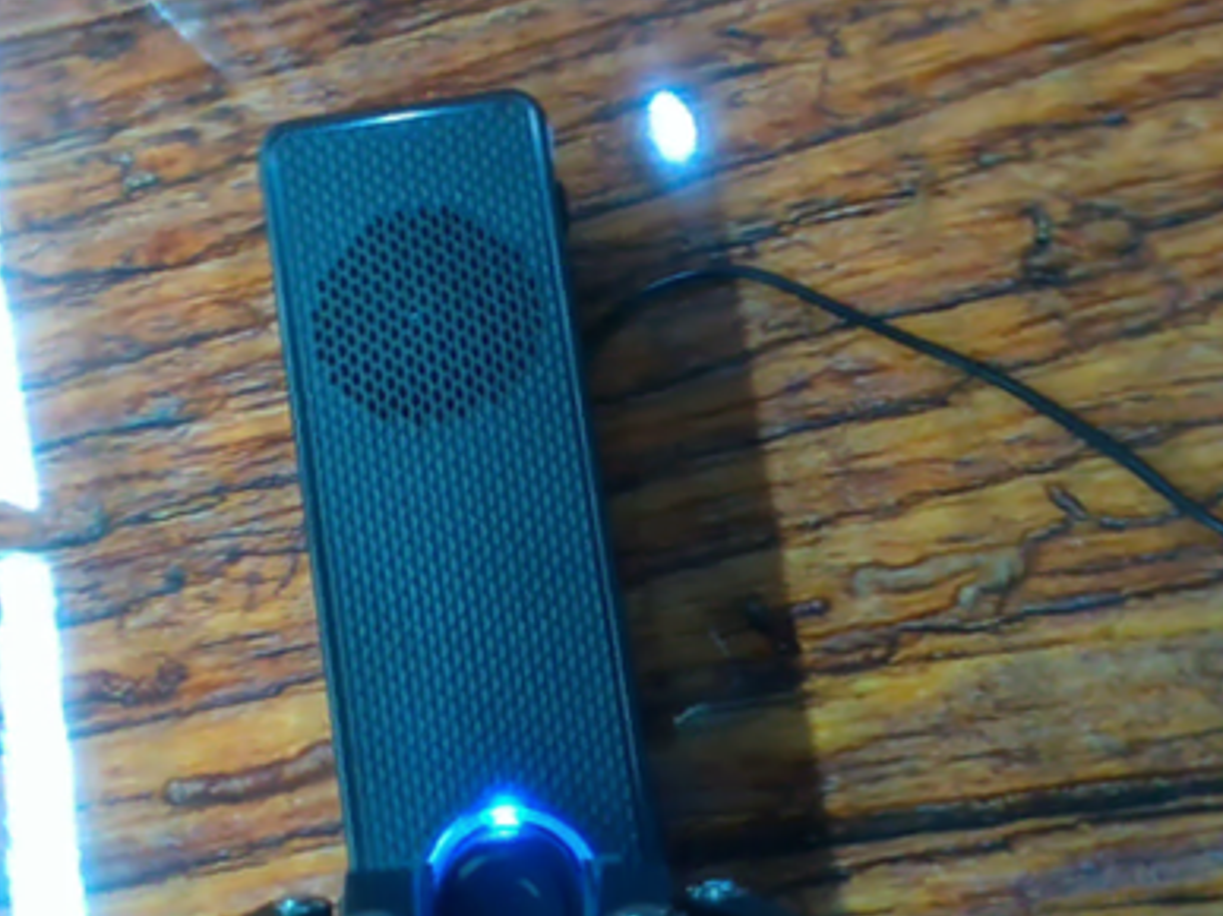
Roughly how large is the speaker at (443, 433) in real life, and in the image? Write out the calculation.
Physical size ≈ 13.9 cm
Edge pixels: (396, 108), (499, 817)
Size in pixels = √((499 - 396)² + (817 - 108)²) = 716 px
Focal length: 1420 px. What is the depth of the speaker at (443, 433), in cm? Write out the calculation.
Depth = focal length · physical size / size in pixels = 1420 · 13.9 / 716 = 27.6 cm
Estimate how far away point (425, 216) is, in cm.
28.0
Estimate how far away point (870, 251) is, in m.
0.33
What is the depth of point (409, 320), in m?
0.28
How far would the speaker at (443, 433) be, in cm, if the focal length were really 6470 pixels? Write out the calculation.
Depth = focal length · physical size / size in pixels = 6470 · 13.9 / 716 = 125.6 cm
